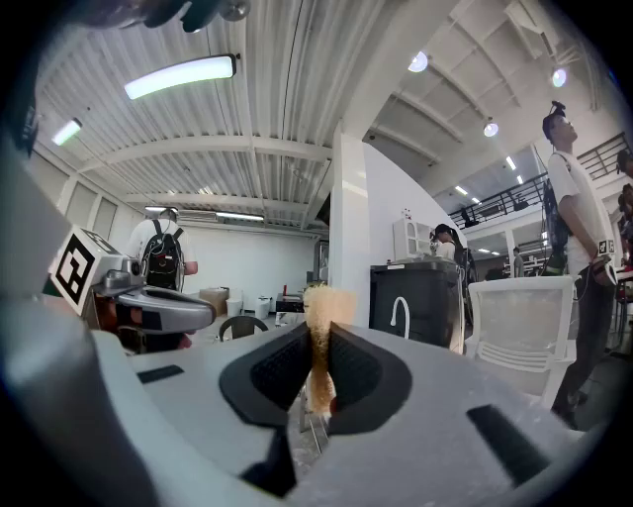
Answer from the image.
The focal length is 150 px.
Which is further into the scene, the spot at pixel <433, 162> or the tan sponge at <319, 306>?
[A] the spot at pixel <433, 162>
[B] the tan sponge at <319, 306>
[A] the spot at pixel <433, 162>

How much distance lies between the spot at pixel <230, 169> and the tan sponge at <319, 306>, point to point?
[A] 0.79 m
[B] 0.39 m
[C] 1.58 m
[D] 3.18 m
[D] 3.18 m

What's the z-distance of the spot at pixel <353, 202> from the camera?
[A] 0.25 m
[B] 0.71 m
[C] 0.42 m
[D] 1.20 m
[D] 1.20 m

